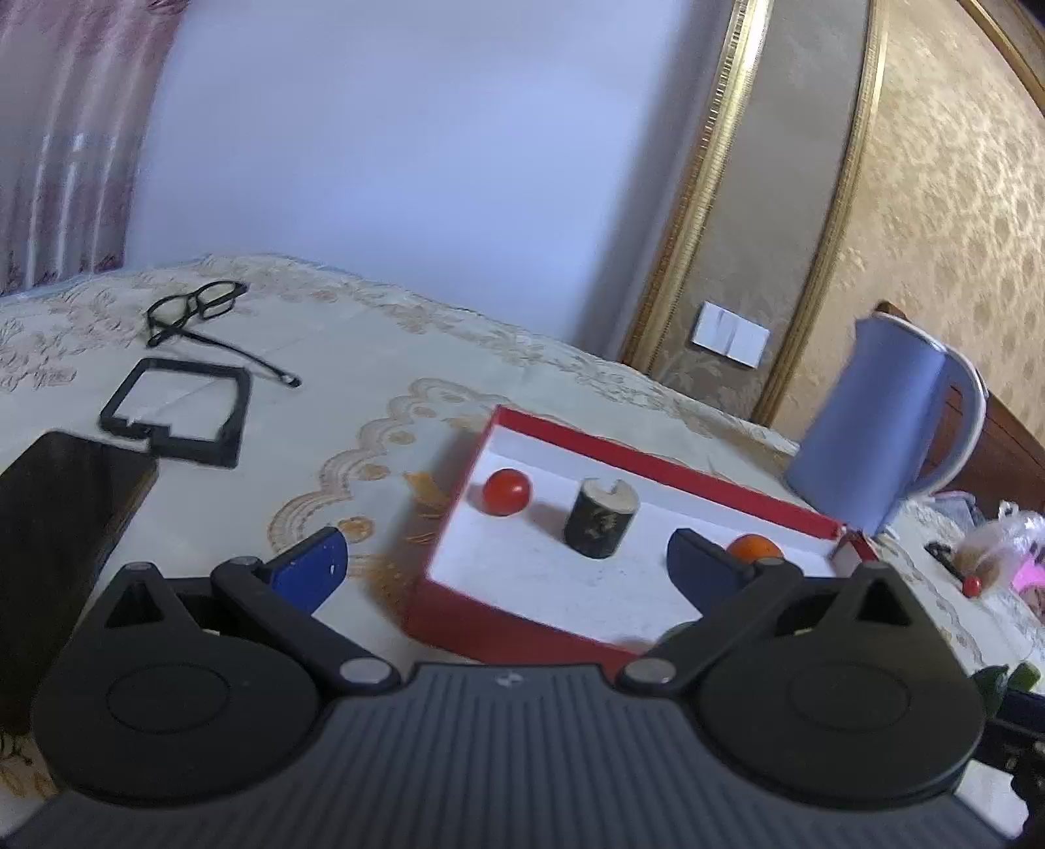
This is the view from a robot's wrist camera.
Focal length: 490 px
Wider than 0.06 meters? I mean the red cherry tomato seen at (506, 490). No
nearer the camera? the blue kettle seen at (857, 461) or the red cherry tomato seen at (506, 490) The red cherry tomato
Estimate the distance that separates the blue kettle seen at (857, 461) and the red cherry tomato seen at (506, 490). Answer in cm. Approximately 40.2 centimeters
